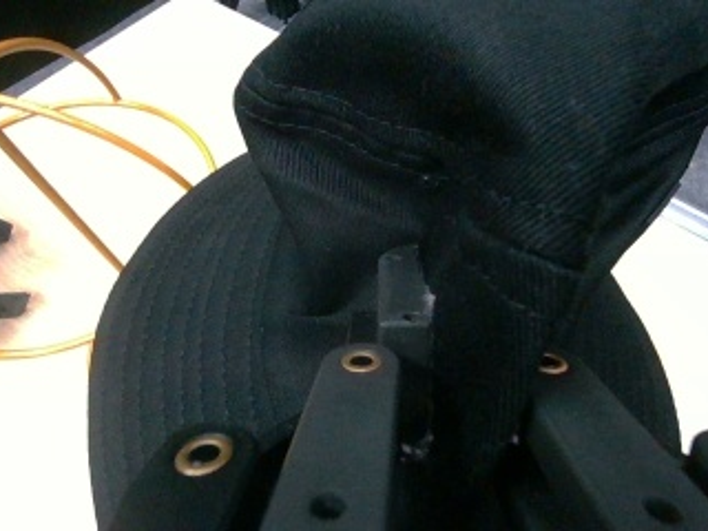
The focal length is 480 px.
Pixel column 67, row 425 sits 0.38 m from the camera.
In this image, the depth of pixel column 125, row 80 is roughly 0.59 m.
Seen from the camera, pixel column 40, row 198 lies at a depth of 0.50 m.
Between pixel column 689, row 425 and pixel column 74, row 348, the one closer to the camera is pixel column 689, row 425.
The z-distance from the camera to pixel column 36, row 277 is 0.45 m.
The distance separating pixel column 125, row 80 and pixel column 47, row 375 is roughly 0.36 m.
